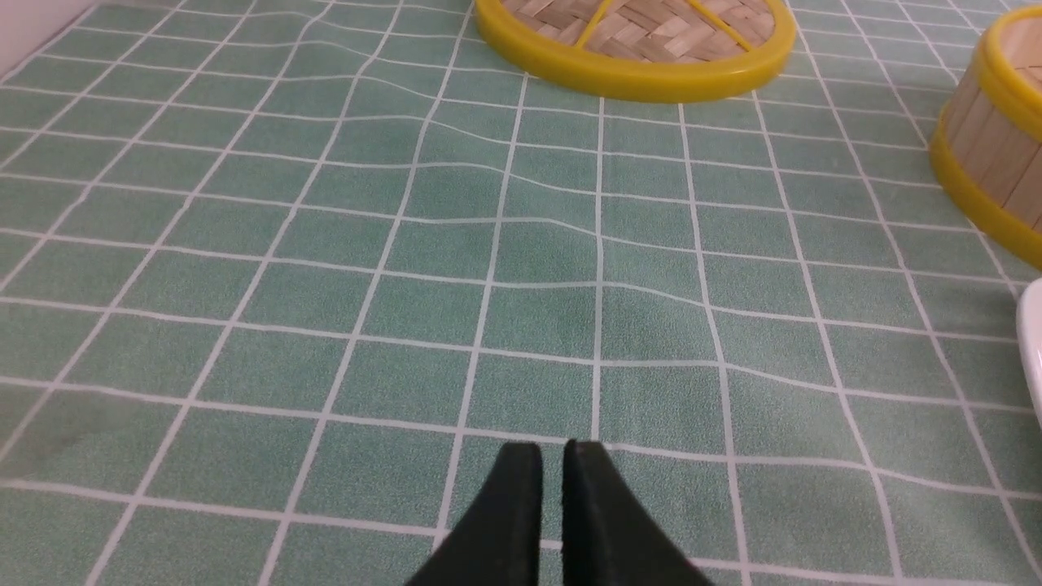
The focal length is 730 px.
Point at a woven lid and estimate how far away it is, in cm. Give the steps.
Position in the image: (663, 31)
Edges: (536, 31), (772, 31)
Size in pixels = 772 - 536 = 236 px
Real size ≈ 15.9 cm
Distance from the camera = focal length · real size / size in pixels = 730 · 15.9 / 236 = 49.2 cm
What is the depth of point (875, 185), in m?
0.402
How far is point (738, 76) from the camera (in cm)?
45.5
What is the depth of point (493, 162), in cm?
38.8
